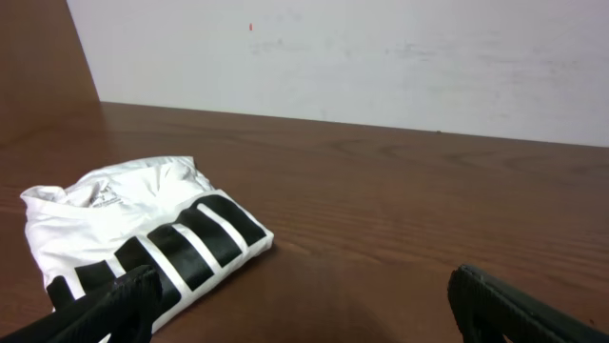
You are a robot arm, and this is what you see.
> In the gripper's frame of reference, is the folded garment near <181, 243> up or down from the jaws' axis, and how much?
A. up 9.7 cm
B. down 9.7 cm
B
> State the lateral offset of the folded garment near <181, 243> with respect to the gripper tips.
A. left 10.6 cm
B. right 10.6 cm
A
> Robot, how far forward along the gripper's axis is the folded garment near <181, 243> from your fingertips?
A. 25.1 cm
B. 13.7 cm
B
